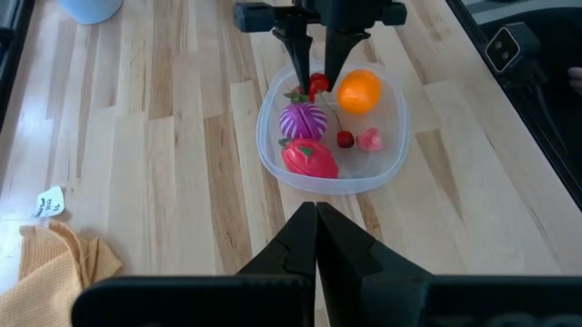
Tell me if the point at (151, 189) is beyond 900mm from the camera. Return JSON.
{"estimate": false}
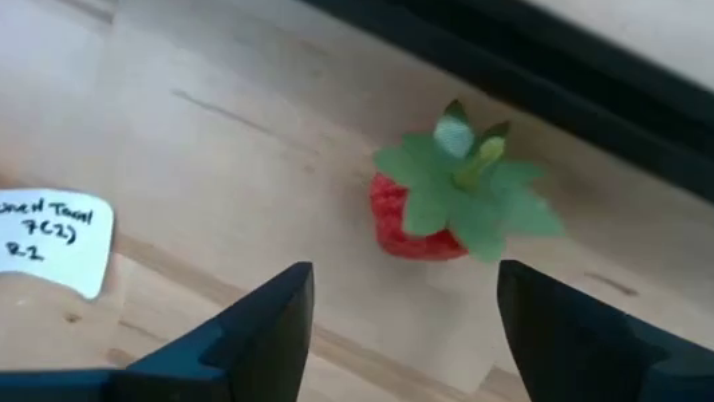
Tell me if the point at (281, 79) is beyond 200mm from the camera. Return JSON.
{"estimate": false}
